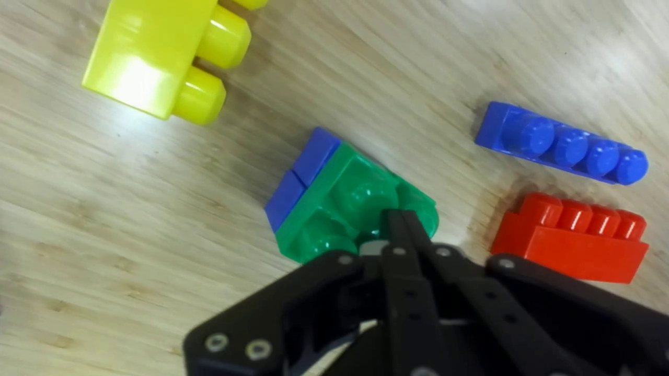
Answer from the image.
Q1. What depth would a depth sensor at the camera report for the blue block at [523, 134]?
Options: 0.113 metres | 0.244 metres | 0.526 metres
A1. 0.244 metres

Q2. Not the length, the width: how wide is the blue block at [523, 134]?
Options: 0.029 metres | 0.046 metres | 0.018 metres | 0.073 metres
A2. 0.029 metres

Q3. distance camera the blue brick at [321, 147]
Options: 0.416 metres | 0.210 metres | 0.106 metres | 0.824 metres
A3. 0.210 metres

